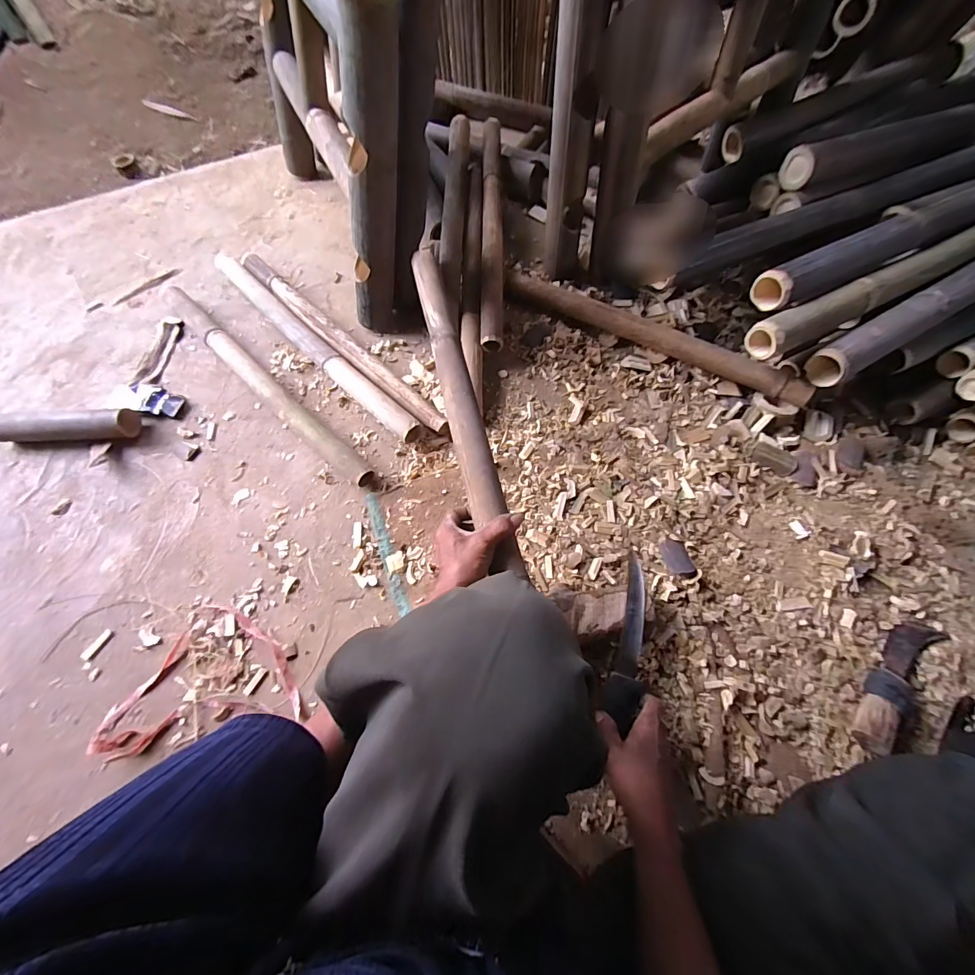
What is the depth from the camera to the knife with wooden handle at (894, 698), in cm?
61.4
